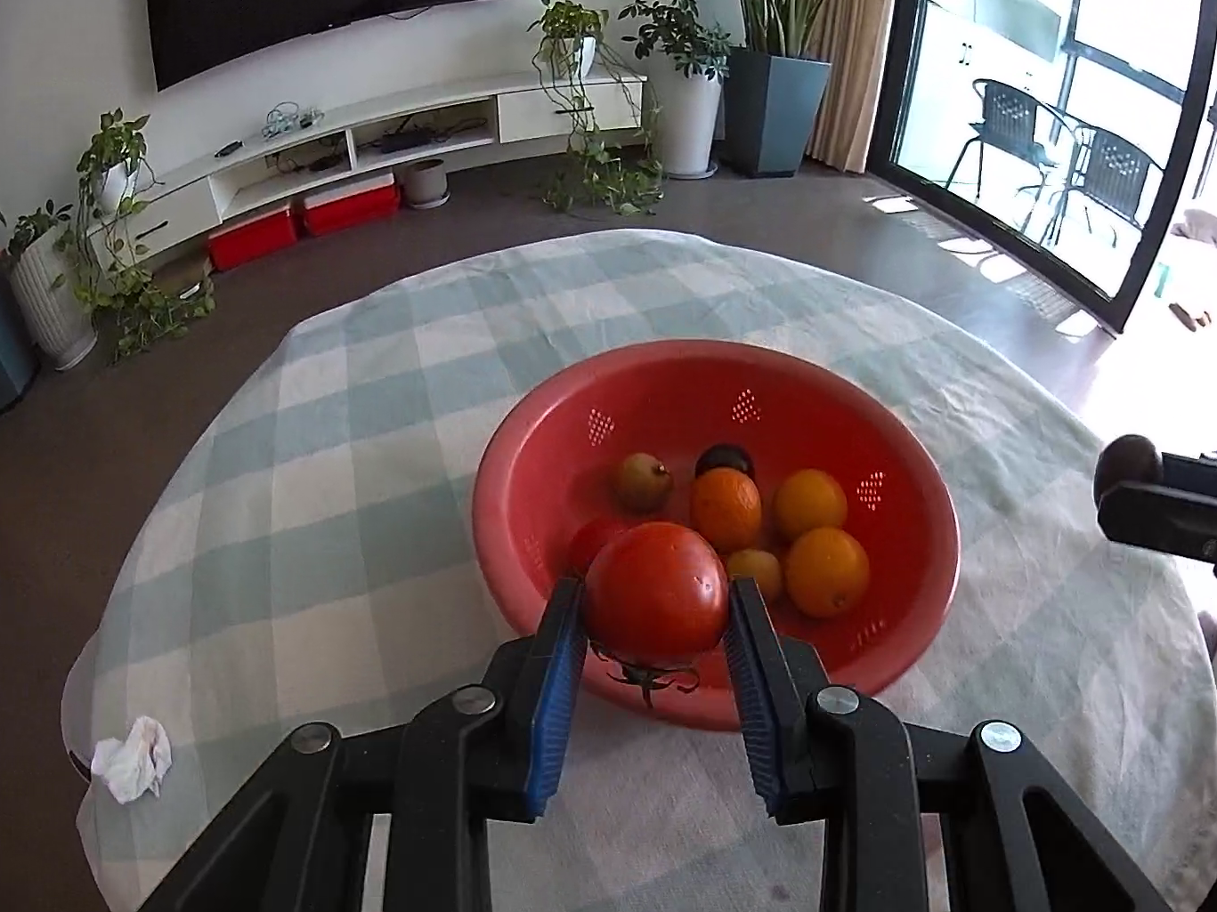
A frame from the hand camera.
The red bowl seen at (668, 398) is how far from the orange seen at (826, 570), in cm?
12.0 cm.
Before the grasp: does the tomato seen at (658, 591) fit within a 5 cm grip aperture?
Yes.
